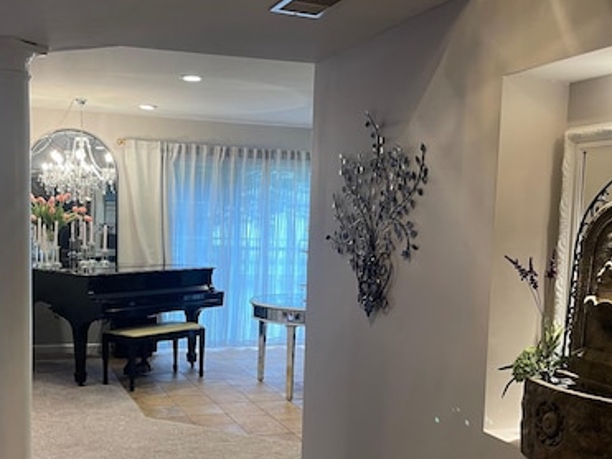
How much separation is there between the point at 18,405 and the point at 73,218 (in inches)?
153

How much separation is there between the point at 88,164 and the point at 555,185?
534 cm

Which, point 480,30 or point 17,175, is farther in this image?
point 17,175

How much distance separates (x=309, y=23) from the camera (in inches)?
103

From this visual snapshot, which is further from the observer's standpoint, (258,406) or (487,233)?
(258,406)

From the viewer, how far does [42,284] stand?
609cm

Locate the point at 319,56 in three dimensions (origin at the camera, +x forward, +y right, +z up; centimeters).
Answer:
(321, 5, 73)

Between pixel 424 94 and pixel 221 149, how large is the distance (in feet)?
17.1

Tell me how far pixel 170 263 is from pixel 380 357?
4825mm

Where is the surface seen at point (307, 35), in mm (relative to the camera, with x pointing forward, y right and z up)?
(2803, 4, 712)

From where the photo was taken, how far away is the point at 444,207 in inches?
93.7

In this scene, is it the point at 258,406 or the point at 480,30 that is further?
the point at 258,406

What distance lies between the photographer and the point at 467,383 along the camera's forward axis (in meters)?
2.23

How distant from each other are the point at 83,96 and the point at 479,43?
467cm

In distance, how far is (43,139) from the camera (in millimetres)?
6937

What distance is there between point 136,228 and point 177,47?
453 centimetres

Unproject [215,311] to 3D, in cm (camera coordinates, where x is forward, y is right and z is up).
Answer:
(766, -95, -85)

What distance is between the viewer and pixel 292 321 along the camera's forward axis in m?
5.78

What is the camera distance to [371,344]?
111 inches

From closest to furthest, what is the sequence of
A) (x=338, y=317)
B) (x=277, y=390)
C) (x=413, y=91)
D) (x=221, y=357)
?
(x=413, y=91) < (x=338, y=317) < (x=277, y=390) < (x=221, y=357)

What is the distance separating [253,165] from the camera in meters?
7.72

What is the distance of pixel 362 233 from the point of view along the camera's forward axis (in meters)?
2.89

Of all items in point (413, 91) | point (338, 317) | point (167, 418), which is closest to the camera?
point (413, 91)
